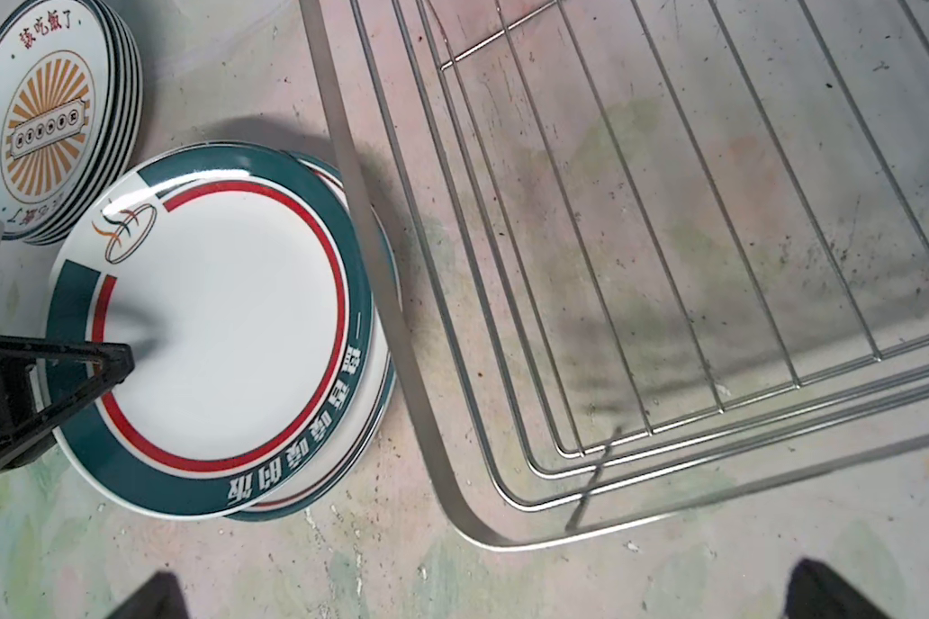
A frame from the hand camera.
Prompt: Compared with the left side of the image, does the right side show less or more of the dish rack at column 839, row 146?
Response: more

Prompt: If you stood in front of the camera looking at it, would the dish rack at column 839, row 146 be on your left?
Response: yes

